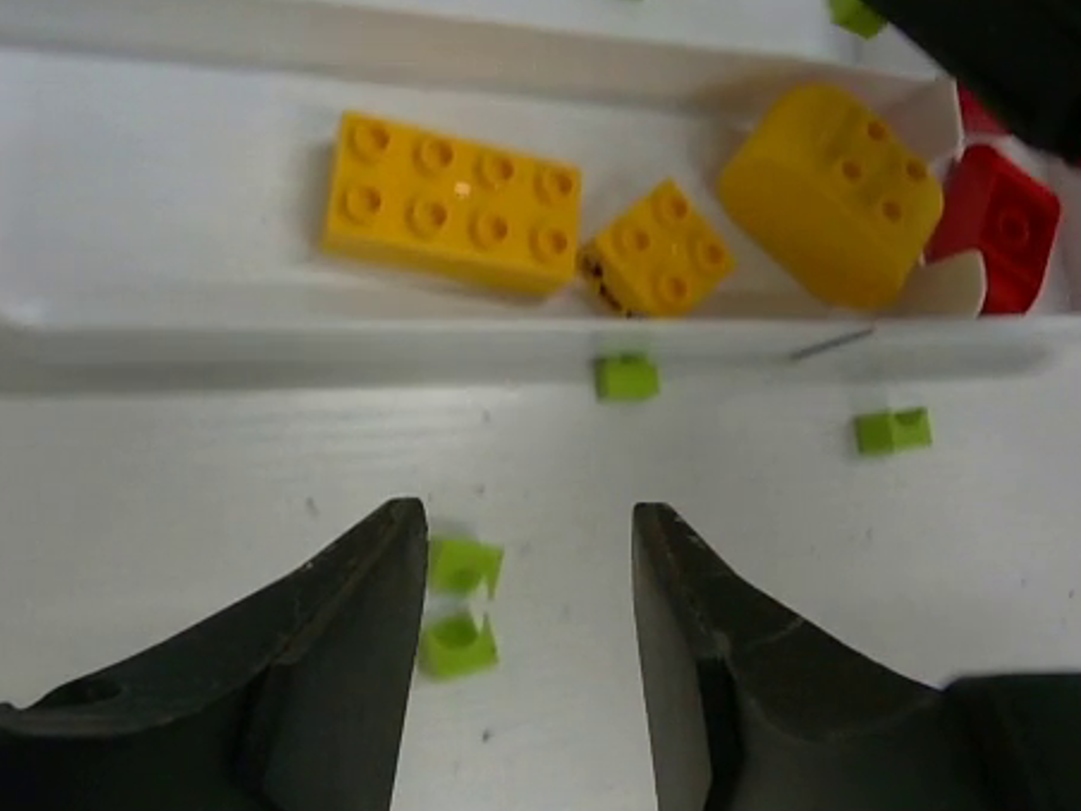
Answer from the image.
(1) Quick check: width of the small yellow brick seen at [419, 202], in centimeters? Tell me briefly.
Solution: My estimate is 3.4 cm.
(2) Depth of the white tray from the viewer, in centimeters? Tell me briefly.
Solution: Estimated at 22.6 cm.
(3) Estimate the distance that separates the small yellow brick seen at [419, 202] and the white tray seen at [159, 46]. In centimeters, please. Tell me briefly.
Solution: It's about 7.4 cm.
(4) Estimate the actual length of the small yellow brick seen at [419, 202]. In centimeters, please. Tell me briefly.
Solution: Probably 6.2 cm.
